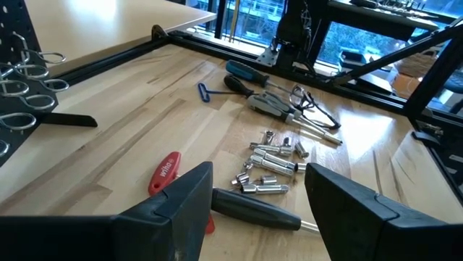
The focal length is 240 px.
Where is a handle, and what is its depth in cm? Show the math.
Location: (236, 68)
Edge pixels: (226, 64), (266, 81)
Span in the image = √((266 - 226)² + (81 - 64)²) = 43 px
True span ≈ 12.0 cm
Depth = focal length × true span / span in the image = 240 × 12.0 / 43 = 67.0 cm
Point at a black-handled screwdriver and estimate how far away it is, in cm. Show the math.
Location: (239, 206)
Edge pixels: (261, 225), (268, 203)
Span in the image = √((268 - 261)² + (225 - 203)²) = 23 px
True span ≈ 2.6 cm
Depth = focal length × true span / span in the image = 240 × 2.6 / 23 = 27.1 cm
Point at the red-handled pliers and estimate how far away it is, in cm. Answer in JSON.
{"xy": [166, 172], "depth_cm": 30.9}
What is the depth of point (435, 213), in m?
0.36
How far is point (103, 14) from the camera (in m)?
0.88
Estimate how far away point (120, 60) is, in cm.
57.5
